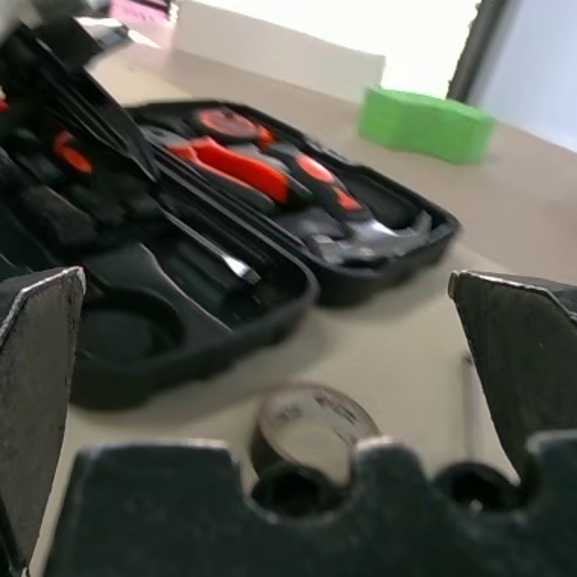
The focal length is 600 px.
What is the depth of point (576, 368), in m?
0.069
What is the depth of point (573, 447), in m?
0.053
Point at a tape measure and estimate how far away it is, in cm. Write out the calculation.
Location: (308, 424)
Endpoints: (256, 425), (366, 438)
Apparent size = √((366 - 256)² + (438 - 425)²) = 111 px
Real size ≈ 4.2 cm
Distance = focal length · real size / apparent size = 600 · 4.2 / 111 = 22.7 cm
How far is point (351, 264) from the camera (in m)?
0.315
